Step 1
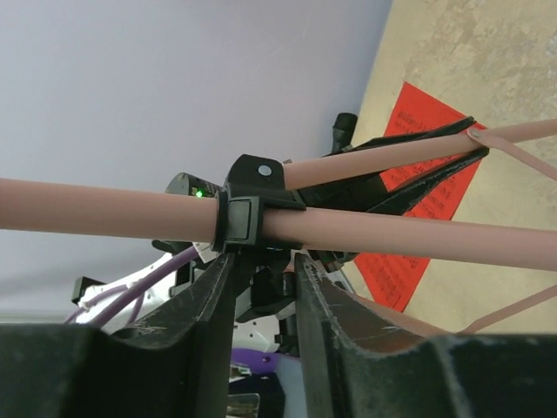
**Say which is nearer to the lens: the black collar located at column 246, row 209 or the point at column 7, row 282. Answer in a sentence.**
For the black collar located at column 246, row 209 versus the point at column 7, row 282, closer to the camera is the black collar located at column 246, row 209.

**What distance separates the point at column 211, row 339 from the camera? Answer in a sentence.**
The point at column 211, row 339 lies at roughly 7.6 centimeters from the camera.

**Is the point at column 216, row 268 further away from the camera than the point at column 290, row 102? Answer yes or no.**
No

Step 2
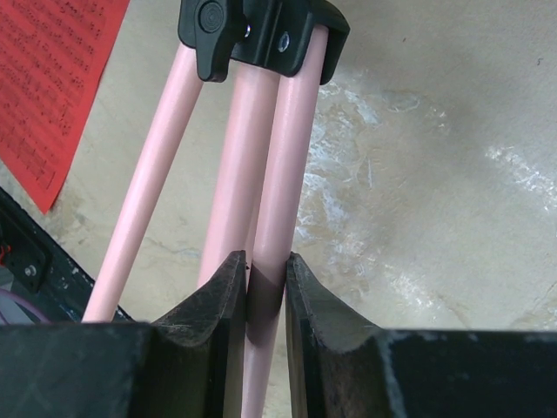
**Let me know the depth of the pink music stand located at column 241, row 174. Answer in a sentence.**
The pink music stand located at column 241, row 174 has a depth from the camera of 14.1 centimeters.

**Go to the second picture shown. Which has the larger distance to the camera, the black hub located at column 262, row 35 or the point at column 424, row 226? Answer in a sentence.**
Of the black hub located at column 262, row 35 and the point at column 424, row 226, the camera is farther from the point at column 424, row 226.

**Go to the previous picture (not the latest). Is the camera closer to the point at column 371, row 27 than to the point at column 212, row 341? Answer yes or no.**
No

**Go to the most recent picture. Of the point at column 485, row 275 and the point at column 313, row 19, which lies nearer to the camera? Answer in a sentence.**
Checking the point at column 485, row 275 against the point at column 313, row 19, the one with less depth is the point at column 313, row 19.

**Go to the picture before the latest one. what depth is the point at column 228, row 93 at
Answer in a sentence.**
The distance between the lens and the point at column 228, row 93 is 70.7 centimeters.

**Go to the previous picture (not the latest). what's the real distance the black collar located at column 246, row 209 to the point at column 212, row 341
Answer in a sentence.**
The black collar located at column 246, row 209 and the point at column 212, row 341 sit about 6.8 centimeters from each other.

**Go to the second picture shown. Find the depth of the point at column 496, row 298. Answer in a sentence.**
The range from the camera to the point at column 496, row 298 is 24.8 centimeters.

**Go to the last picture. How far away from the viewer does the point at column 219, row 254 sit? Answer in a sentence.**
The scene depth at the point at column 219, row 254 is 14.5 centimeters.

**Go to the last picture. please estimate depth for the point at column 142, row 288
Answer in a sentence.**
Relative to the camera, the point at column 142, row 288 sits at a depth of 39.2 centimeters.

